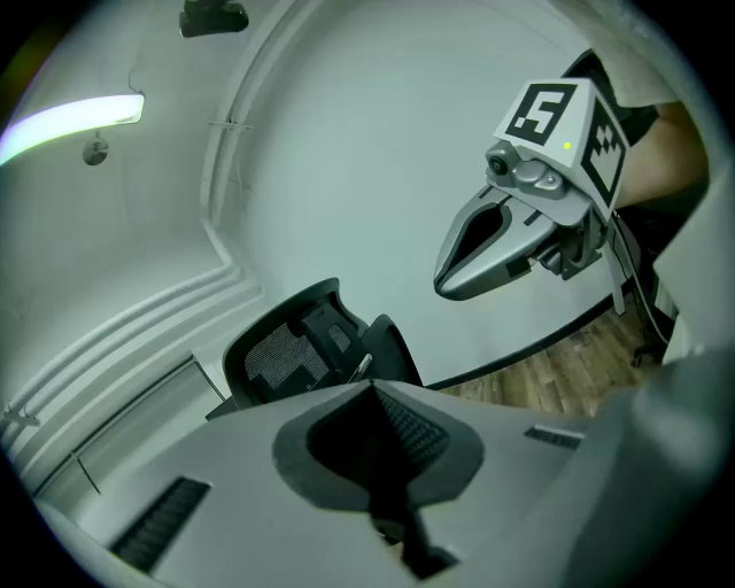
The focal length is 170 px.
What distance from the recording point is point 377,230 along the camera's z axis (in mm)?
1135

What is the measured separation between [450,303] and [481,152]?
0.946m

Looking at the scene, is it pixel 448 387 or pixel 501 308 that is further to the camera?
pixel 448 387

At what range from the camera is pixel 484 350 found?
1.101m

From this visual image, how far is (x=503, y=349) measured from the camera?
1.024m

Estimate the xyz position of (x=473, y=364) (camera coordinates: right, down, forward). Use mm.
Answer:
(820, 555, 1178)

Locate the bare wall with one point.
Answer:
[379,148]

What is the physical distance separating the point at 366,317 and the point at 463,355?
836 millimetres

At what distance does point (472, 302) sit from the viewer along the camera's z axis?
3.378 feet

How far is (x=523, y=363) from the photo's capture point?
91.9cm

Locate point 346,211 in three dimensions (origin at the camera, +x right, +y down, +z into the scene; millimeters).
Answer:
(-160, -589, 1171)

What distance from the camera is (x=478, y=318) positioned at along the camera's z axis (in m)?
1.045

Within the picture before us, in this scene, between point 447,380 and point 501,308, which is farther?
point 447,380

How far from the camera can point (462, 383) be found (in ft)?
4.051

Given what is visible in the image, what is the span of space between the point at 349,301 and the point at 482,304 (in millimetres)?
1016

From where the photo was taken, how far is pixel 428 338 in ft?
4.198

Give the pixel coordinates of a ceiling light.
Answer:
(80, 122)

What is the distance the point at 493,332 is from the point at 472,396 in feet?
1.635
